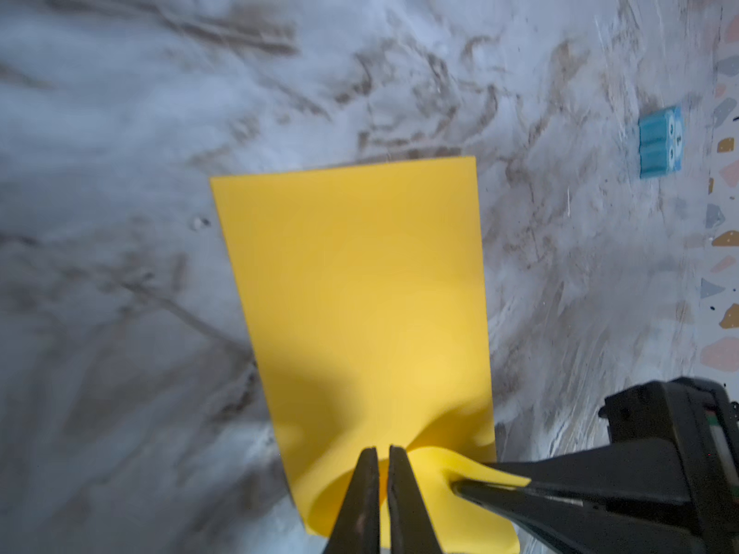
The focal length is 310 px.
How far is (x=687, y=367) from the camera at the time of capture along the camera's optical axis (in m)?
0.43

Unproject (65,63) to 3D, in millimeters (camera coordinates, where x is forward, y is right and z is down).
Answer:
(67, -60, -40)

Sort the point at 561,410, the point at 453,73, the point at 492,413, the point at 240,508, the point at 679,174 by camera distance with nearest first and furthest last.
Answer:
the point at 240,508 → the point at 453,73 → the point at 492,413 → the point at 561,410 → the point at 679,174

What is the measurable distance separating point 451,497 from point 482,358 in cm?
5.8

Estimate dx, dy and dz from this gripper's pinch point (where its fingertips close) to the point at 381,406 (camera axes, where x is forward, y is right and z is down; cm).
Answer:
(2.1, 0.0, -1.0)

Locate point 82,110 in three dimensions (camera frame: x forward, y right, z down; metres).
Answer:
(0.069, -0.058, -0.032)

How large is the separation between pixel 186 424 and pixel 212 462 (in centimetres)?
1.3

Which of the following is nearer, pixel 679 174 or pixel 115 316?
pixel 115 316

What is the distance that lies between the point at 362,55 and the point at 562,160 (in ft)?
0.47

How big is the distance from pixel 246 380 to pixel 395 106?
3.85 inches

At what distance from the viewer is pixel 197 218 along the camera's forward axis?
0.08 meters

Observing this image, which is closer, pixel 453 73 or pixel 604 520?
pixel 604 520

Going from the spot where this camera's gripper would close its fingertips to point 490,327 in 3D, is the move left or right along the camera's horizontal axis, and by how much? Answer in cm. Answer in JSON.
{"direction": "right", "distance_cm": 5.6}

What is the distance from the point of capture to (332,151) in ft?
0.33

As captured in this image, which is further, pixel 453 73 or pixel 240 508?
pixel 453 73

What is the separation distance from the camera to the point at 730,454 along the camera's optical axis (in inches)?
4.22

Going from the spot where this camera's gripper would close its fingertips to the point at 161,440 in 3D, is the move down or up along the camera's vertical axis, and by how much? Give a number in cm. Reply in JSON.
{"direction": "up", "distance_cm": 1.8}

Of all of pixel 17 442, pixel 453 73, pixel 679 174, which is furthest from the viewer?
pixel 679 174

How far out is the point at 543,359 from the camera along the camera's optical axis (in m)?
0.18

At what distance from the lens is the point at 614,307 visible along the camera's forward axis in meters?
0.25

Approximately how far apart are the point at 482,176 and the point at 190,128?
115 mm

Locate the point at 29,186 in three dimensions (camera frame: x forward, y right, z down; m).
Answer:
(0.065, -0.065, -0.016)

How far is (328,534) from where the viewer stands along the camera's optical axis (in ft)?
0.33

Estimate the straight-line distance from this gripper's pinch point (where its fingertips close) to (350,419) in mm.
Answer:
20

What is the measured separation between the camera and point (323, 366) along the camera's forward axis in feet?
0.33

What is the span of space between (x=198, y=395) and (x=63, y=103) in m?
0.07

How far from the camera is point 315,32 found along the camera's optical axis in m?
0.10
